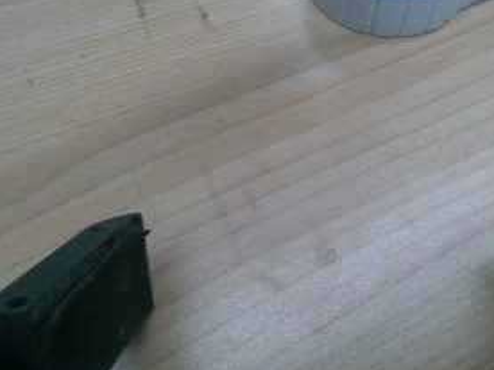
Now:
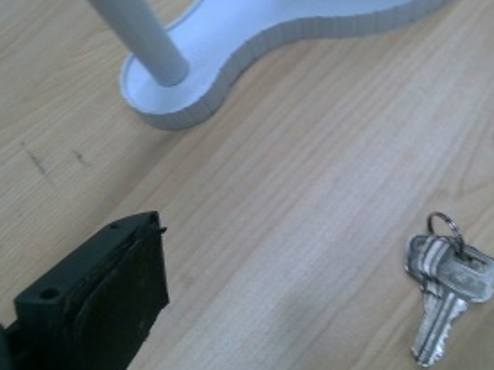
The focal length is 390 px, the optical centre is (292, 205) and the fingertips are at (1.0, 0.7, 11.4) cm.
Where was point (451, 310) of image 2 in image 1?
out of view
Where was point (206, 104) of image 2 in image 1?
[431, 11]
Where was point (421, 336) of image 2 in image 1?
out of view
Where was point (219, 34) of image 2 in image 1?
out of view
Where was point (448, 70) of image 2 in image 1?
out of view
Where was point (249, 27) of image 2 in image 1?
out of view
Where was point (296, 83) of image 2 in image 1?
out of view
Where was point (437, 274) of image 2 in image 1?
out of view
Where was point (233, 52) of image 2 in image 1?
out of view
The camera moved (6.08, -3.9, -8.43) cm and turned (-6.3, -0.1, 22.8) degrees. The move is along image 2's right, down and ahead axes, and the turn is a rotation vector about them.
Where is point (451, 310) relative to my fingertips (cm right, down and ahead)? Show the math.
Same point in image 1: out of view, so can't triangulate
Estimated depth ≈ 15.5 cm
Right of the camera = (x − centre x) × depth / focal length = (451 − 292) × 15.5 / 390 = 6.3 cm
Down from the camera = (y − centre y) × depth / focal length = (310 − 205) × 15.5 / 390 = 4.2 cm
Offset = (right, down, depth) − fingertips = (6.3, 4.2, 15.5) − (1.0, 0.7, 11.4) = (5.3, 3.5, 4.1) cm
Between the fingers? no
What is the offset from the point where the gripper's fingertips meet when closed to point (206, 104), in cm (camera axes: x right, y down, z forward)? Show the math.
Same point in image 1: (431, 11)
Lens distortion: small
With the camera's turn undone = (431, 11) rotated by (6.3, 0.1, -22.8) degrees = (341, -88)
Disparity in y = -88 − 104 = -192 px
Pixels from centre = -88 − 205 = -293 px
Depth = (focal length × move down − pixels from centre × move ahead) / disparity = (390 × (-3.9) − (-293) × (-8.43)) / (-192) = (-1521 − 2469.99) / (-192) = -3990.99 / (-192) = 20.8 cm
Right of the camera = (x − centre x) × depth / focal length = (206 − 292) × 20.8 / 390 = -4.6 cm
Down from the camera = (y − centre y) × depth / focal length = (104 − 205) × 20.8 / 390 = -5.4 cm
Offset = (right, down, depth) − fingertips = (-4.6, -5.4, 20.8) − (1.0, 0.7, 11.4) = (-5.6, -6.1, 9.4) cm
Between the fingers? no
